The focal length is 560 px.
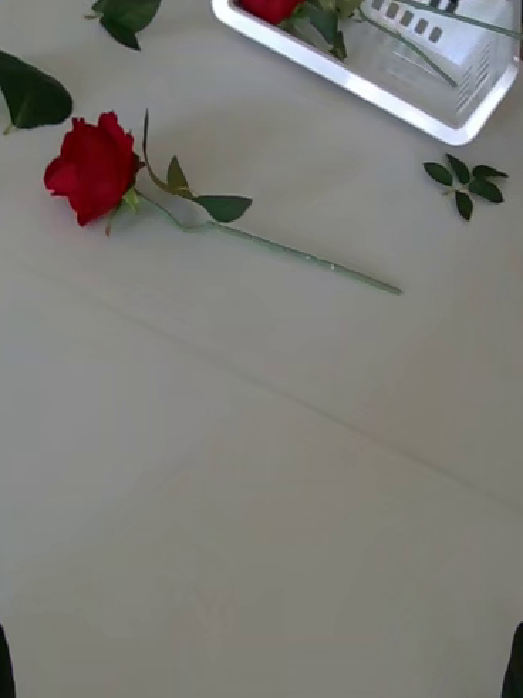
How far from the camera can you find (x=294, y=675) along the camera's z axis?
336mm

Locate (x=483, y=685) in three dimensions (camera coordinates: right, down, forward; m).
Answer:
(0.152, 0.232, 0.372)

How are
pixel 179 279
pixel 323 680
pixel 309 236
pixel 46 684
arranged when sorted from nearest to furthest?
pixel 46 684
pixel 323 680
pixel 179 279
pixel 309 236

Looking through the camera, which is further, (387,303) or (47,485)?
(387,303)

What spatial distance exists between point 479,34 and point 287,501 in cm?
76.8

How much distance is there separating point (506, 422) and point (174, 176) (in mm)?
378

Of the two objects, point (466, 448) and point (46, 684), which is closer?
point (46, 684)

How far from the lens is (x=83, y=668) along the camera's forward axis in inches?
11.91

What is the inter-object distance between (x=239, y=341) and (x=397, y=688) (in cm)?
27.2

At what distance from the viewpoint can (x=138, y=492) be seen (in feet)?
1.200

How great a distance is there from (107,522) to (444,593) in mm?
246

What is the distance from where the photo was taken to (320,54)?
0.682 m

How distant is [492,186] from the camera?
0.719 metres

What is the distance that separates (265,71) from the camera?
0.694 m

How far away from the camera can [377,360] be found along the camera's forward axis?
0.500 metres

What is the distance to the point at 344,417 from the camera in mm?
454

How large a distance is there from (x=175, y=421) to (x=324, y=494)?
0.122m

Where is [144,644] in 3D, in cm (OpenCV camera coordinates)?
(-6.9, 17.3, 31.9)

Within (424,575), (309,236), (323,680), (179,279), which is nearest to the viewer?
(323,680)

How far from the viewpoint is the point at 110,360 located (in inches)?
16.20

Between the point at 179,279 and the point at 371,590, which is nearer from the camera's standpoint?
the point at 371,590

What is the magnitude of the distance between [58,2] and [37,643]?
2.133 feet

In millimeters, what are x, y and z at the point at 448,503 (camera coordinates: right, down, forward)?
(150, 125, 443)
